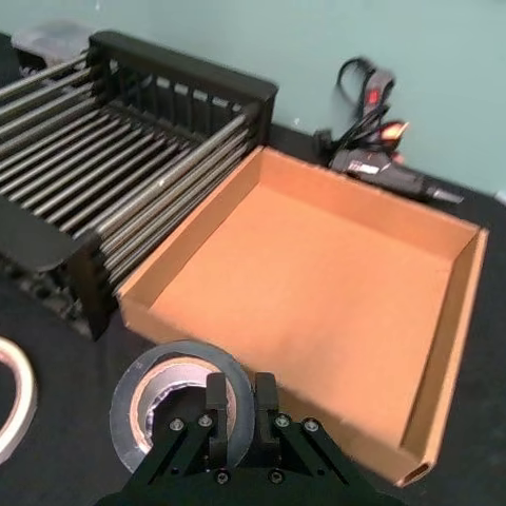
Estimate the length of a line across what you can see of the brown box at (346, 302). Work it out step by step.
True span ≈ 20.4 cm
Opposite edges: (192, 212), (458, 368)
Span in pixels = √((458 - 192)² + (368 - 212)²) = 308 px
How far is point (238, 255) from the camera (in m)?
0.344
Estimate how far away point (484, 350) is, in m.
0.294
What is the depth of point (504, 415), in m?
0.262
